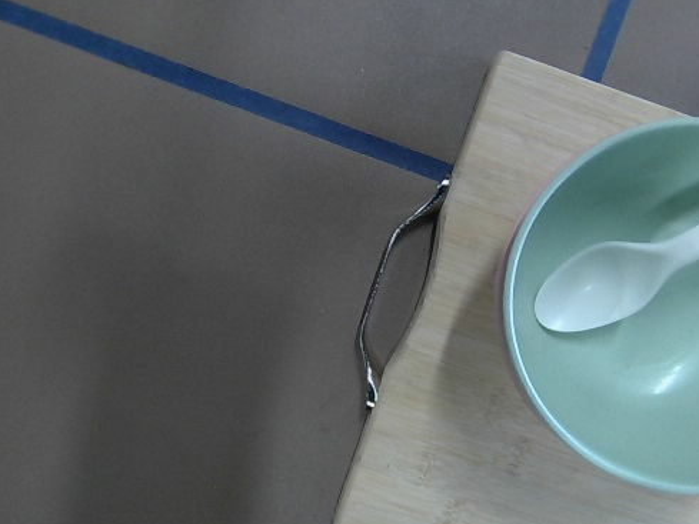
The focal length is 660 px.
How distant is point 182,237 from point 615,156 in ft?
0.636

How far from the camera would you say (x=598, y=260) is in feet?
0.885

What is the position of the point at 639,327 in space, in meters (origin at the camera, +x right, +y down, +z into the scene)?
(0.129, 0.029, 0.289)

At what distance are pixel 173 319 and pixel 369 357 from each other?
0.095 meters

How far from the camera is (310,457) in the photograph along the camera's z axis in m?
0.315

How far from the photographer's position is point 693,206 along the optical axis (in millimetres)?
279

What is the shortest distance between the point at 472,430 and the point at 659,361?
3.49 inches

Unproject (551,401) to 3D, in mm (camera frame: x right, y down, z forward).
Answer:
(77, 53, 248)

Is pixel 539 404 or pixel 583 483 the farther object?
pixel 583 483

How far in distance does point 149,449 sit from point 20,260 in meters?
0.108

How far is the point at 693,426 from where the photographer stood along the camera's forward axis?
0.263 m

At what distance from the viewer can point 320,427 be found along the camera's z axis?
1.035ft

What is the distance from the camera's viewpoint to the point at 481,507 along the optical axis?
0.307 meters

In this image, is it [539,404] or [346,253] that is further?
[346,253]

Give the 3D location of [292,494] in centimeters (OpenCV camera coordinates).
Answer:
(-2.8, 11.3, 31.5)

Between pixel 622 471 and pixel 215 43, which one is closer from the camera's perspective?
pixel 622 471

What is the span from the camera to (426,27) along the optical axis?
31.8 centimetres

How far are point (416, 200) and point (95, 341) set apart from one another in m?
0.167

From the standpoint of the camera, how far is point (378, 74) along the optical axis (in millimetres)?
317

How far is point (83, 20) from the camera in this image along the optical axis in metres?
0.318

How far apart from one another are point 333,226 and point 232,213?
1.91 inches
